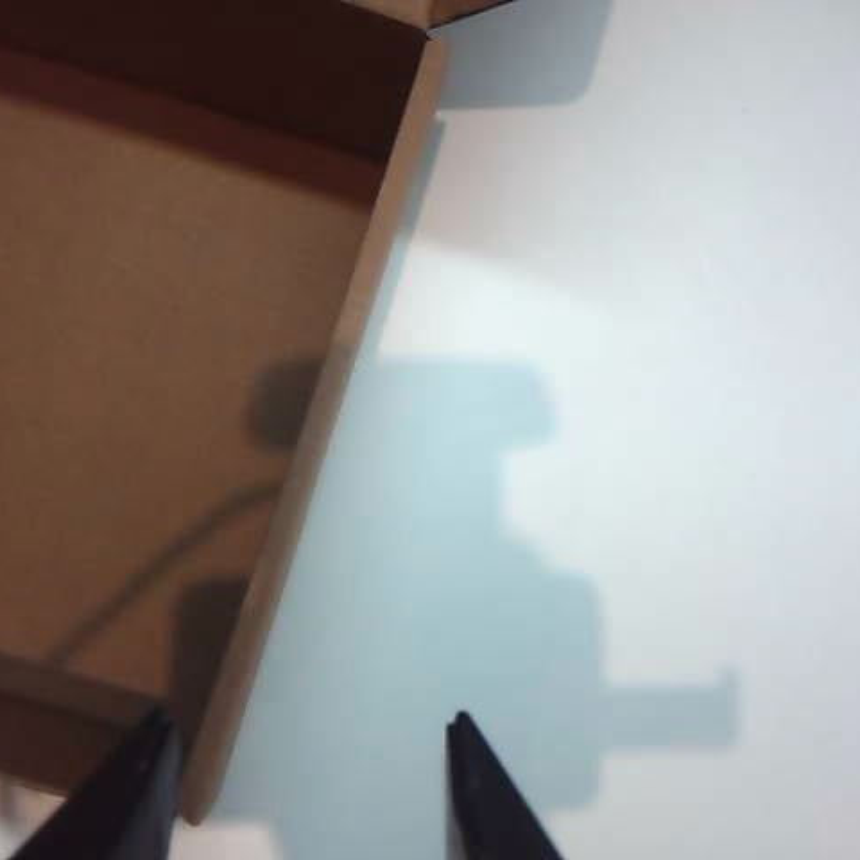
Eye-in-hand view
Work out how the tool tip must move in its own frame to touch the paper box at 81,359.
left by 0.084 m / down by 0.025 m / forward by 0.147 m
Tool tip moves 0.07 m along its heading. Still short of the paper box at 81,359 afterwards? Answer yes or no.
yes
